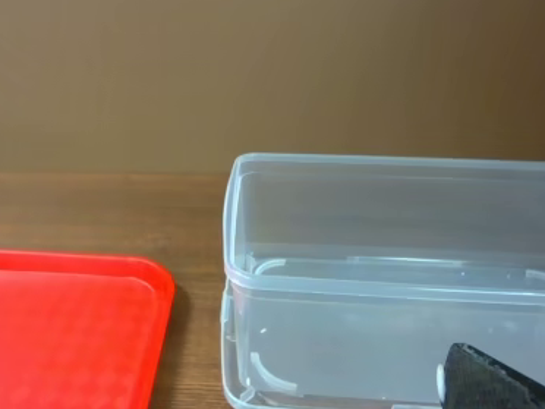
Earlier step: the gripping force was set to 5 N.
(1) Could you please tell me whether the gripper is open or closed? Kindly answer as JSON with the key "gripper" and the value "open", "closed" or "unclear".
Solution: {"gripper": "unclear"}
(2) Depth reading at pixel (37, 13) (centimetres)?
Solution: 51.0 cm
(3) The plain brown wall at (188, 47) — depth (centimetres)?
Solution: 54.3 cm
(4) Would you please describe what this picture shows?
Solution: A clear plastic container and a bright red tray-like object rest on a brown wood-look surface in front of a plain brown wall, with a dark, textured object at the bottom right.
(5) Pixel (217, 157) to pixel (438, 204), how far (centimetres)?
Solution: 28.5 cm
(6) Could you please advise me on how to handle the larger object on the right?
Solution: Grip the clear plastic container gently by its rim or side so that it doesn't bend or slip.
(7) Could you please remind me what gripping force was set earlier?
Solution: The gripping force was set to 5 N.
